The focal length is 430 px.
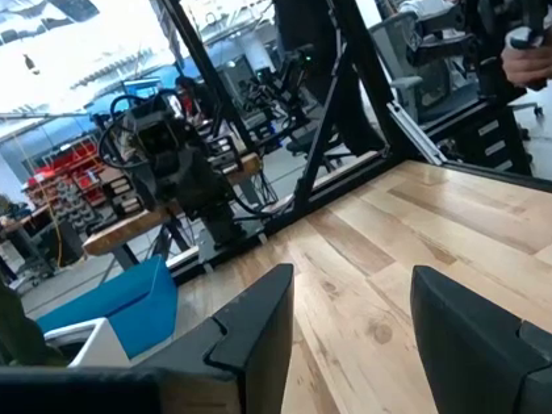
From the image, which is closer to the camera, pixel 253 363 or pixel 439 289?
pixel 253 363

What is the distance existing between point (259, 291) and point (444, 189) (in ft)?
1.86

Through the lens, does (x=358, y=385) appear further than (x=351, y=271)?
No

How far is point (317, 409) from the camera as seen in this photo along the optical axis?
34.1 cm

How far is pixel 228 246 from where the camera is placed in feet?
2.52

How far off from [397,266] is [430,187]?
0.670 feet

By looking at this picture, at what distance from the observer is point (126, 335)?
1.975ft

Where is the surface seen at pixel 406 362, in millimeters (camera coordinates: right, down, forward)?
(107, 127, 337)

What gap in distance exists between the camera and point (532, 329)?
0.225ft

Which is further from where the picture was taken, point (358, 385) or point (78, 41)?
point (78, 41)

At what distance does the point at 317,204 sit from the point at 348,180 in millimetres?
75

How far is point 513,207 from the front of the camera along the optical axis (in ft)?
1.52

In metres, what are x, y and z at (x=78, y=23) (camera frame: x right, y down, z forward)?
(-1.824, -1.712, 4.173)

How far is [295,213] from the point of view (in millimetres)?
789

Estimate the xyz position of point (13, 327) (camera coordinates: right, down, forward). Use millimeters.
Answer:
(-179, 83, 310)

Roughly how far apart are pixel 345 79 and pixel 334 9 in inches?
4.55

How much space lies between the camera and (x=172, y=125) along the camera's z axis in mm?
662

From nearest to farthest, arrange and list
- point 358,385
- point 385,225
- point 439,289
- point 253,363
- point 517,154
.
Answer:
point 253,363, point 439,289, point 358,385, point 385,225, point 517,154

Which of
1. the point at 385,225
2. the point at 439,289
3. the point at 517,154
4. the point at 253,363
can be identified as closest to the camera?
the point at 253,363

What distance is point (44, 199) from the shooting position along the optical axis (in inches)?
176.23

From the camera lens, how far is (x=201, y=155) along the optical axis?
64.6 centimetres

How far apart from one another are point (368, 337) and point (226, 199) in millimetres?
429

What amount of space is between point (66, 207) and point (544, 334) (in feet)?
16.13
